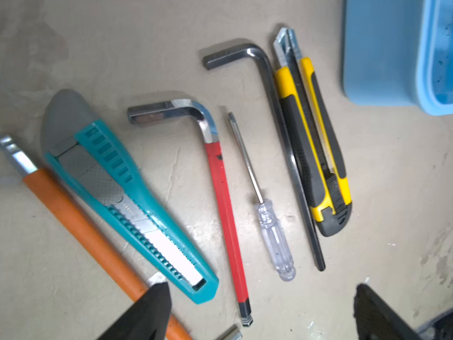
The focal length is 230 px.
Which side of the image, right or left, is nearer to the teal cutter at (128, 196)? left
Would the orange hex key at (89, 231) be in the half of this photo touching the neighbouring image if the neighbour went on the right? no
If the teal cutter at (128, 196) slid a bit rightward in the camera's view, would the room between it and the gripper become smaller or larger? smaller
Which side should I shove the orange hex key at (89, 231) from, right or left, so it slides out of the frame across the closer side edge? right
